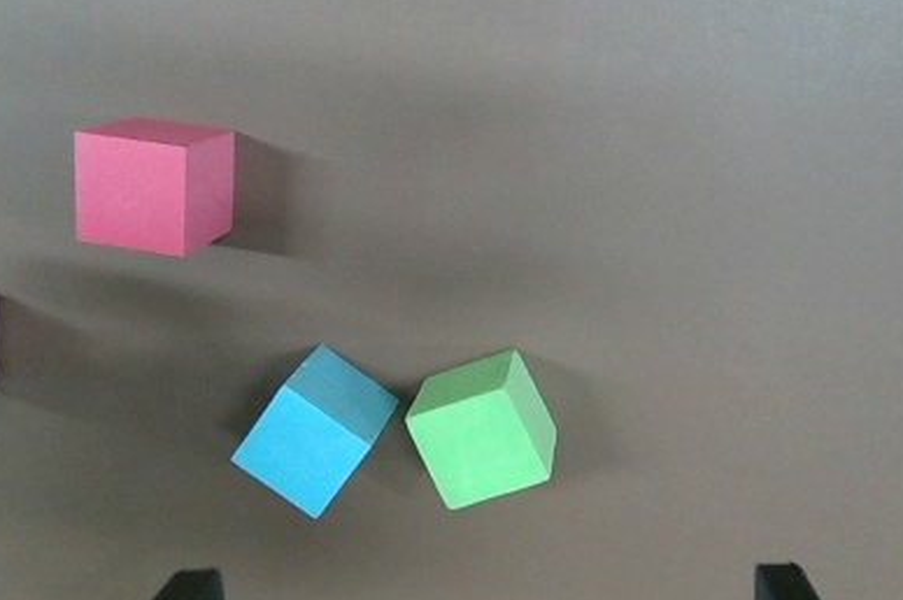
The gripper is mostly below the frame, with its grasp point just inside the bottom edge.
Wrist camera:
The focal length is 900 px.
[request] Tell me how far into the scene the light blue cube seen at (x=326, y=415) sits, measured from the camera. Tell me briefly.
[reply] Somewhere near 48.5 cm.
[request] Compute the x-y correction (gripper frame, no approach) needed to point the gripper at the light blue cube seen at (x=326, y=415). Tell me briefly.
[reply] Go 10.8 cm left and 6.6 cm down.
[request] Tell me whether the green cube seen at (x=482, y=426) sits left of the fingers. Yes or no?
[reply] Yes
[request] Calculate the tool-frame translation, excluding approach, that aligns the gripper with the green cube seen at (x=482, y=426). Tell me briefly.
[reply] The gripper should go 2.3 cm left and 7.0 cm down.
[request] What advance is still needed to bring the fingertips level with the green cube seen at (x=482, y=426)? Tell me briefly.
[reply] About 30.9 cm, forward only.
